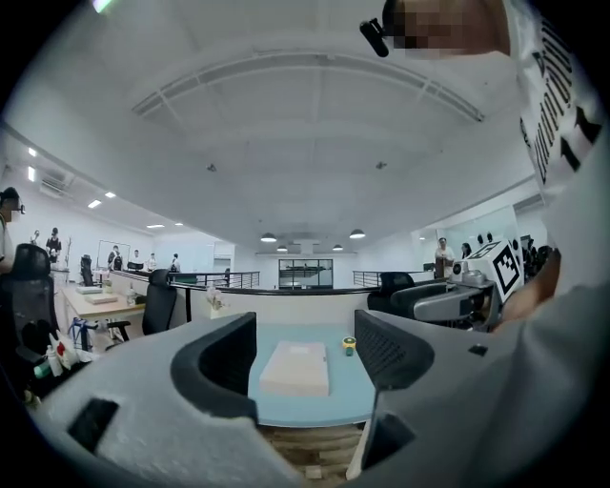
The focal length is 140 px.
Operator: Compute the depth of the spot at (282, 145) in camera coordinates.
Robot: roughly 2.58 m
Operator: Compute the depth of the spot at (308, 182) in camera coordinates.
Robot: roughly 3.82 m
Operator: Compute the depth of the spot at (208, 153) in camera coordinates.
Robot: roughly 2.49 m
Operator: Compute the depth of the spot at (194, 214) in camera coordinates.
Robot: roughly 2.99 m
Operator: Compute the depth of the spot at (260, 183) in camera coordinates.
Robot: roughly 3.79 m
Operator: Compute the depth of the spot at (220, 154) in camera coordinates.
Robot: roughly 2.60 m
